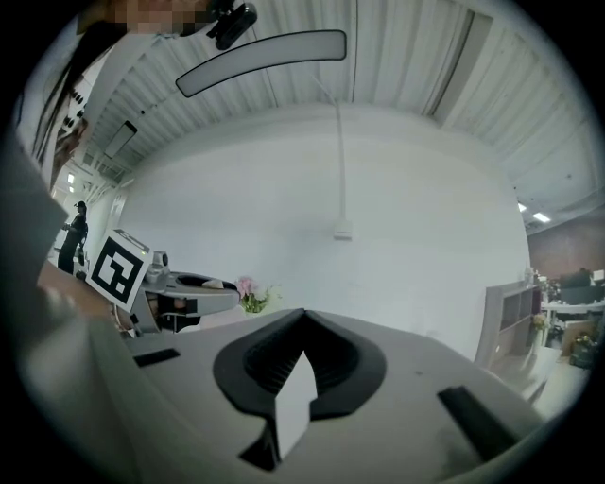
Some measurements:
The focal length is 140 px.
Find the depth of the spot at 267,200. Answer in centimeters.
Roughly 81.8 cm.

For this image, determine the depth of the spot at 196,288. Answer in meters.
Roughly 0.142 m.

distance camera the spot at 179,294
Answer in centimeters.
Roughly 12.1 cm.

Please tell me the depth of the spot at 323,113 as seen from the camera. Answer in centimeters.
Roughly 97.9 cm.

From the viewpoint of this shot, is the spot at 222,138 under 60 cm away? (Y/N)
N.

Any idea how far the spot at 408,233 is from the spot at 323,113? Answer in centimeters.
Roughly 115.0 cm.

